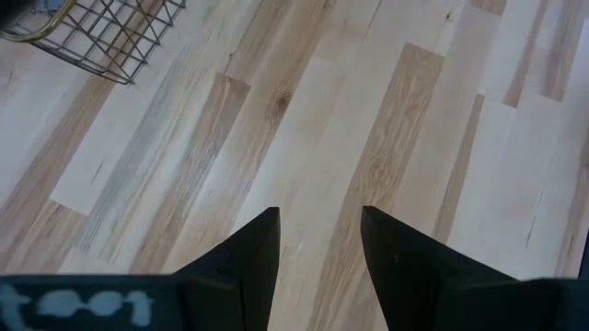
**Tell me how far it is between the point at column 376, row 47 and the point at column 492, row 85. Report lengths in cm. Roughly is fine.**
13 cm

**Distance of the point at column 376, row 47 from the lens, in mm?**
321 mm

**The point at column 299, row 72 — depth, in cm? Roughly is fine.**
31 cm

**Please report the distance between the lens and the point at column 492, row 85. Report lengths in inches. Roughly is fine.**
12 in

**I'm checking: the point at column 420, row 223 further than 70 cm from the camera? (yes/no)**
No

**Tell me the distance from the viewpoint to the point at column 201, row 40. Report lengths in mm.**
318 mm

